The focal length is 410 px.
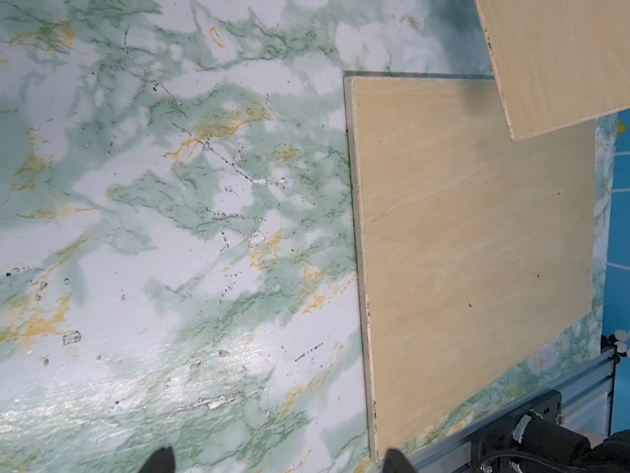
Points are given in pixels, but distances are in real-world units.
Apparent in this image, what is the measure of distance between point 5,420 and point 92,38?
18.5 cm

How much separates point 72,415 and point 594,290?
70.9 cm

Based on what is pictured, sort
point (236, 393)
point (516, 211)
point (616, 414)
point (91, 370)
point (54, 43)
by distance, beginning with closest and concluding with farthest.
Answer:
point (54, 43)
point (91, 370)
point (236, 393)
point (516, 211)
point (616, 414)

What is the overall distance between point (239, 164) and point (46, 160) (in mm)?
110

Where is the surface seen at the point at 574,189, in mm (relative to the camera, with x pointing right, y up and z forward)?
(338, 57, 582)

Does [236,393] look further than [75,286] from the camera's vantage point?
Yes

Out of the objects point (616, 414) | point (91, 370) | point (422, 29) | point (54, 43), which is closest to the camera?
point (54, 43)

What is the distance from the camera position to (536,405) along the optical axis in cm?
54.6

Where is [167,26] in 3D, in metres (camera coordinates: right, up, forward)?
(-0.084, 0.111, 0.222)

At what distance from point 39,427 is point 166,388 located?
6.8 cm

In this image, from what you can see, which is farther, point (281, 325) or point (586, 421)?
point (586, 421)

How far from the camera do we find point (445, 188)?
0.398 metres

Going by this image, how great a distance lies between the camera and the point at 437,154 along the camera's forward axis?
0.383 m

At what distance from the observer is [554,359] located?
0.592 m

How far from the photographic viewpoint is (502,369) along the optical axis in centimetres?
49.1

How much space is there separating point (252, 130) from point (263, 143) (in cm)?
1.1

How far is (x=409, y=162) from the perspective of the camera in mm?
359

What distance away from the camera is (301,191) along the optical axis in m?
0.292

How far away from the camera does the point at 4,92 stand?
175mm

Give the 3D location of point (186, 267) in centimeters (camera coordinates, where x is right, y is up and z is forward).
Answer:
(-7.9, -1.8, 23.9)

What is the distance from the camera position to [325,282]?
313mm

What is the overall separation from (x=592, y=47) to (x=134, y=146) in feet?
1.033

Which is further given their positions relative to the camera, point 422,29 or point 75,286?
point 422,29
